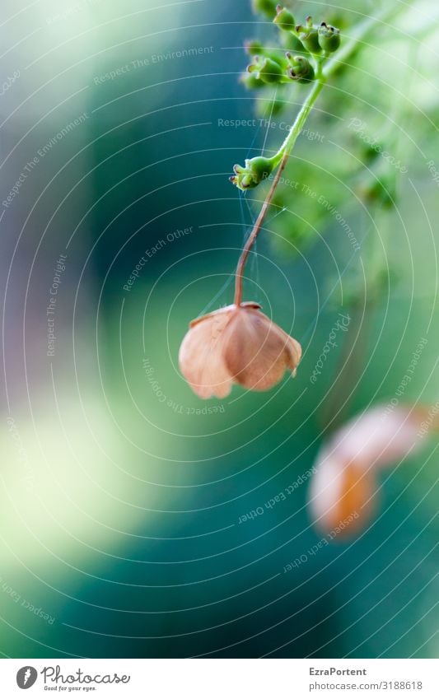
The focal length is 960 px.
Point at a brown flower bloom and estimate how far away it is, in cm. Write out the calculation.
Location: (235, 351)
Opposite edges: (179, 358), (299, 344)
Size in the image = sqrt((299 - 179)^2 + (358 - 344)^2) = 121 px
Real size ≈ 1.9 cm
Distance from the camera = focal length * real size / size in the image = 960 * 1.9 / 121 = 15.1 cm
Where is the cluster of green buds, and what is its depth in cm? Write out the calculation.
Location: (309, 32)
Opposite edges: (276, 16), (338, 47)
Size in the image = sqrt((338 - 276)^2 + (47 - 16)^2) = 69 px
Real size ≈ 1.1 cm
Distance from the camera = focal length * real size / size in the image = 960 * 1.1 / 69 = 15.3 cm
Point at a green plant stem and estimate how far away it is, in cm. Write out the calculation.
Location: (299, 123)
Opposite edges: (235, 301), (388, 7)
Size in the image = sqrt((388 - 235)^2 + (301 - 7)^2) = 331 px
Real size ≈ 5.3 cm
Distance from the camera = focal length * real size / size in the image = 960 * 5.3 / 331 = 15.4 cm
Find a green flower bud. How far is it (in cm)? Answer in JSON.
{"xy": [252, 172], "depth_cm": 14.1}
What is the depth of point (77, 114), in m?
0.209
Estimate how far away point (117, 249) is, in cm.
21.1
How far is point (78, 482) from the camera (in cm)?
21.9
